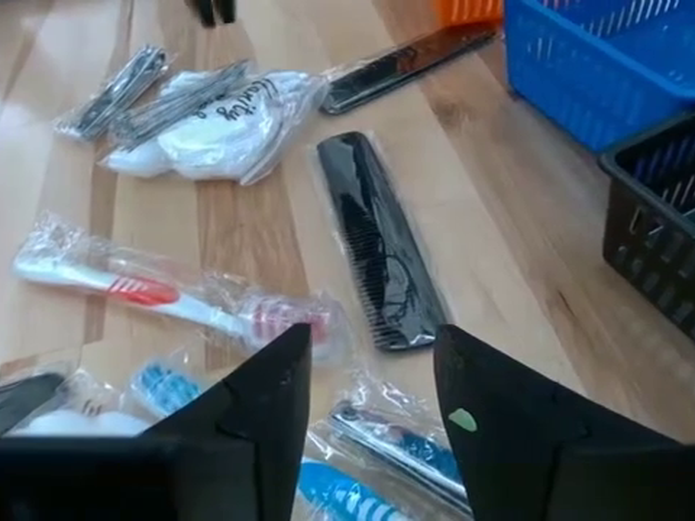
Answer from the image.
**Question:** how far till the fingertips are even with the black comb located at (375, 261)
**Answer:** 9.6 centimetres

